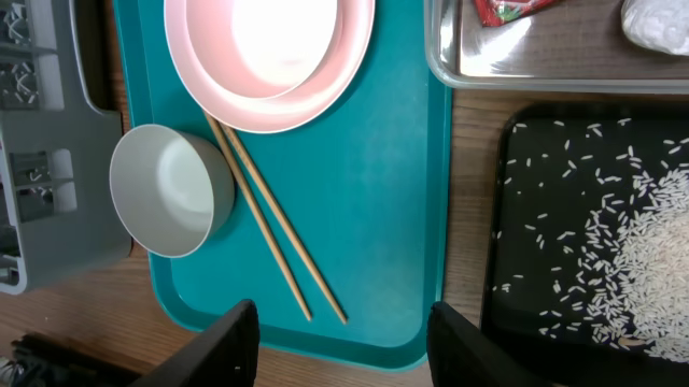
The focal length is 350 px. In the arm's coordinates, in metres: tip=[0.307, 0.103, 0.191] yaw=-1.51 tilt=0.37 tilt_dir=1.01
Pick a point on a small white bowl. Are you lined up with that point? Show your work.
Small white bowl: pixel (170, 175)
Spot straight below the gripper: (418, 186)
Gap right in the image ≈ -0.249 m
Gap up in the image ≈ -0.007 m, ignoring height (the point only appears above the landing spot because of the viewpoint)
Image right, in the arm's axes = (cos(yaw), sin(yaw)) = (cos(-1.51), sin(-1.51)) = (0.061, -0.998)
Image up, in the arm's axes = (-sin(yaw), cos(yaw)) = (0.998, 0.061)
Move = gap right * image right + gap up * image up = -0.249 * (0.061, -0.998) + (-0.007) * (0.998, 0.061) = (-0.022, 0.248) m
Target = tip + move = (0.307, 0.103) + (-0.022, 0.248) = (0.285, 0.351) m
Length of the move = sqrt((-0.022)^2 + 0.248^2) = 0.249 m
Lined up (within 0.02 m)? 0.249 >= 0.02, so no
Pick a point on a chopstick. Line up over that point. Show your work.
Chopstick: pixel (221, 139)
Spot straight below the gripper: (418, 186)
Gap right in the image ≈ -0.181 m
Gap up in the image ≈ 0.033 m
Image right, in the arm's axes = (cos(yaw), sin(yaw)) = (cos(-1.51), sin(-1.51)) = (0.061, -0.998)
Image up, in the arm's axes = (-sin(yaw), cos(yaw)) = (0.998, 0.061)
Move = gap right * image right + gap up * image up = -0.181 * (0.061, -0.998) + 0.033 * (0.998, 0.061) = (0.022, 0.183) m
Target = tip + move = (0.307, 0.103) + (0.022, 0.183) = (0.329, 0.286) m
Length of the move = sqrt(0.022^2 + 0.183^2) = 0.184 m
Already lined up (within 0.02 m)? 0.184 >= 0.02, so no
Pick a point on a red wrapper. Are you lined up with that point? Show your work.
Red wrapper: pixel (496, 16)
Spot straight below the gripper: (418, 186)
Gap right in the image ≈ 0.046 m
Gap up in the image ≈ 0.120 m
Image right, in the arm's axes = (cos(yaw), sin(yaw)) = (cos(-1.51), sin(-1.51)) = (0.061, -0.998)
Image up, in the arm's axes = (-sin(yaw), cos(yaw)) = (0.998, 0.061)
Move = gap right * image right + gap up * image up = 0.046 * (0.061, -0.998) + 0.120 * (0.998, 0.061) = (0.123, -0.039) m
Target = tip + move = (0.307, 0.103) + (0.123, -0.039) = (0.430, 0.064) m
Length of the move = sqrt(0.123^2 + (-0.039)^2) = 0.129 m
Lined up (within 0.02 m)? 0.129 >= 0.02, so no
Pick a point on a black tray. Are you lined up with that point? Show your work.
Black tray: pixel (565, 359)
Spot straight below the gripper: (418, 186)
Gap right in the image ≈ 0.119 m
Gap up in the image ≈ -0.125 m
Image right, in the arm's axes = (cos(yaw), sin(yaw)) = (cos(-1.51), sin(-1.51)) = (0.061, -0.998)
Image up, in the arm's axes = (-sin(yaw), cos(yaw)) = (0.998, 0.061)
Move = gap right * image right + gap up * image up = 0.119 * (0.061, -0.998) + (-0.125) * (0.998, 0.061) = (-0.117, -0.126) m
Target = tip + move = (0.307, 0.103) + (-0.117, -0.126) = (0.190, -0.023) m
Length of the move = sqrt((-0.117)^2 + (-0.126)^2) = 0.172 m
Lined up (within 0.02 m)? 0.172 >= 0.02, so no
